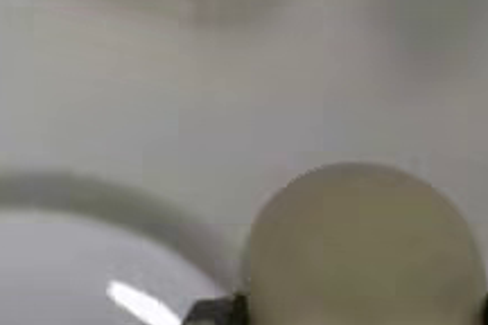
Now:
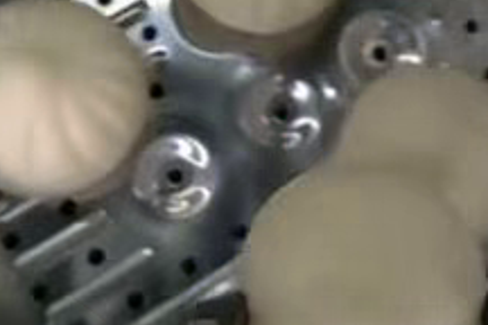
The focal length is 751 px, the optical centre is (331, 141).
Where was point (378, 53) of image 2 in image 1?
out of view
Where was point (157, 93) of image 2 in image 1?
out of view
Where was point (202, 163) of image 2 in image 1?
out of view
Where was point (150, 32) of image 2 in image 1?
out of view
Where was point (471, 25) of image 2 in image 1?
out of view
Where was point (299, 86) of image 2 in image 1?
out of view
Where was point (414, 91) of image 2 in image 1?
out of view
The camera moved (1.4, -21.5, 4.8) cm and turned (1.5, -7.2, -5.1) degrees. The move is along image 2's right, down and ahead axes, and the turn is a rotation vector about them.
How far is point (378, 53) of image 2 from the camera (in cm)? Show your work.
Match in image 1: out of view, so can't triangulate
Depth: about 32.6 cm
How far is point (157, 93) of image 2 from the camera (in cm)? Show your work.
Match in image 1: out of view, so can't triangulate
Depth: about 31.3 cm
